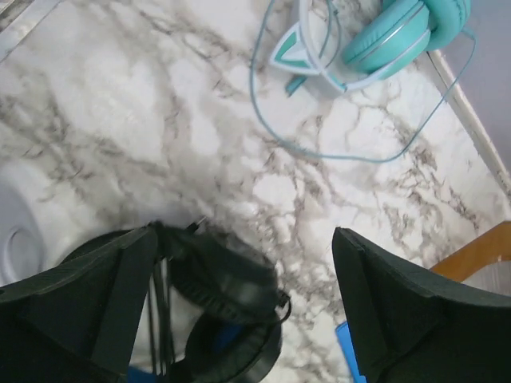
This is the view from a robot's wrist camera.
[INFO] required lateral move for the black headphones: Left
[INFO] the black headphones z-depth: 252mm
